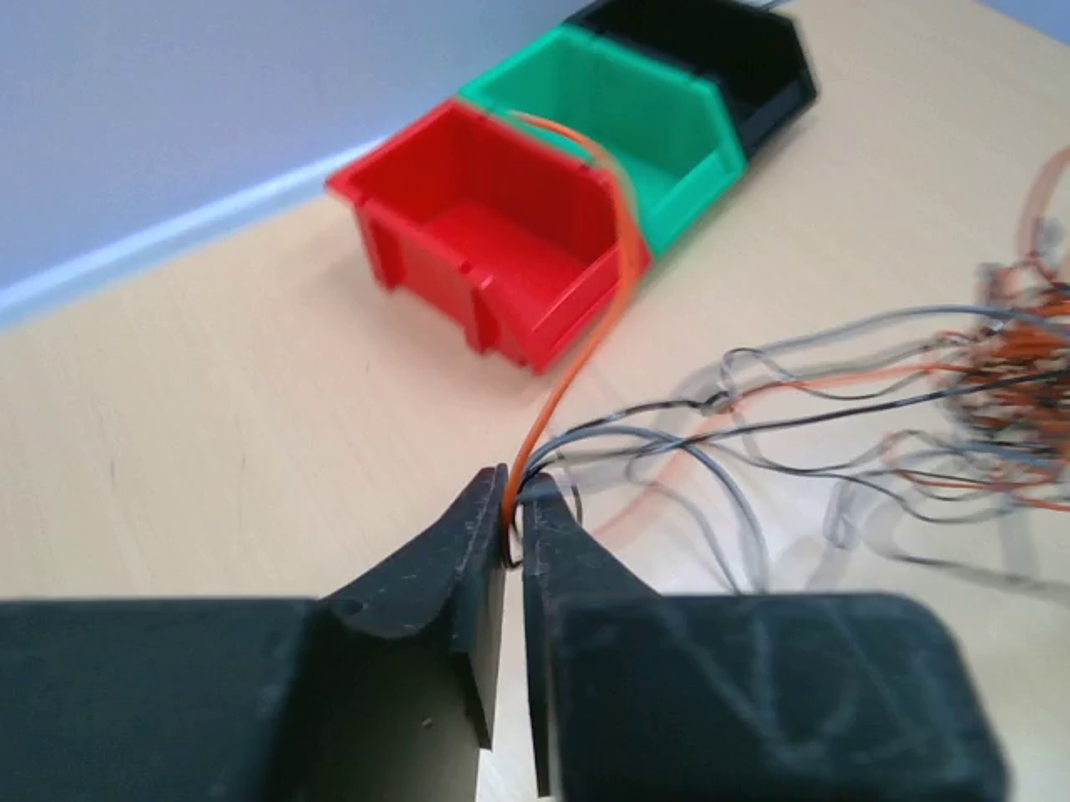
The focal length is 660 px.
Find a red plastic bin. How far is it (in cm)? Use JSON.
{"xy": [480, 218], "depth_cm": 49.8}
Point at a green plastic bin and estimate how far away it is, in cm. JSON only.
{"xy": [659, 117], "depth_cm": 49.3}
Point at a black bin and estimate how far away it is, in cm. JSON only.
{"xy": [744, 49], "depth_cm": 53.6}
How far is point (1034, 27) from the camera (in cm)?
63.8
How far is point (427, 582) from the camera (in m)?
0.084
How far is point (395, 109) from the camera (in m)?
0.552
